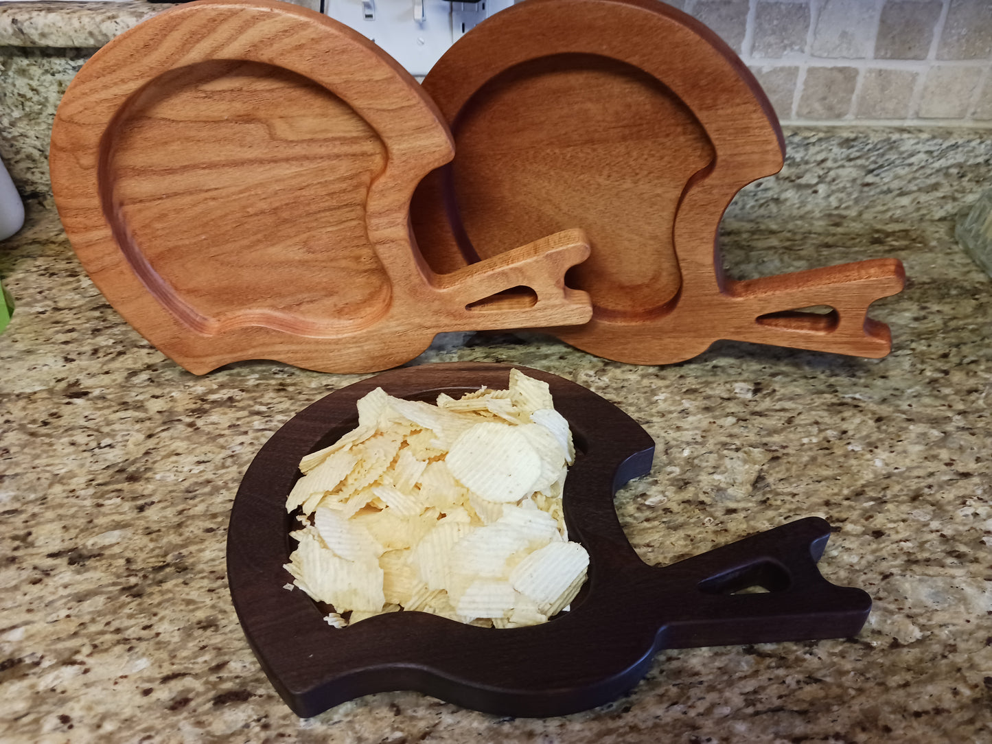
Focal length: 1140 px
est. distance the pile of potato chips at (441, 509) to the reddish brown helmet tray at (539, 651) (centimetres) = 12.5
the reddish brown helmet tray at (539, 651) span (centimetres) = 37.3
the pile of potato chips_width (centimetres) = 17.3
